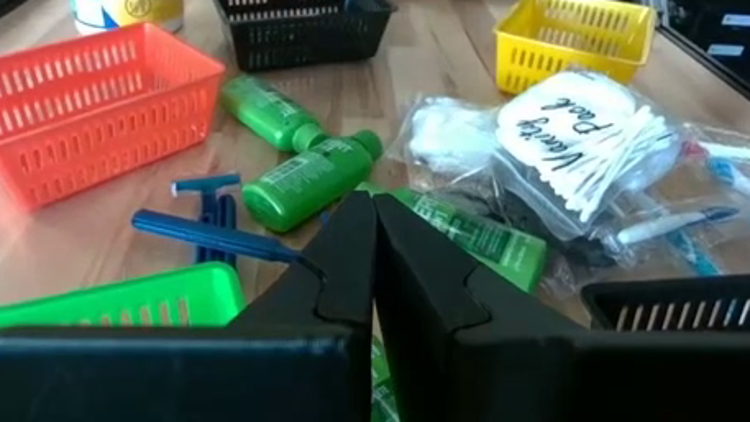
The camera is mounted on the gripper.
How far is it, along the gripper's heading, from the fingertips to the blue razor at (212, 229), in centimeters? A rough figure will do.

That'd be 15 centimeters.

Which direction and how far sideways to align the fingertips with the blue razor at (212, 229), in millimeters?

Just about 70 millimeters to the left.

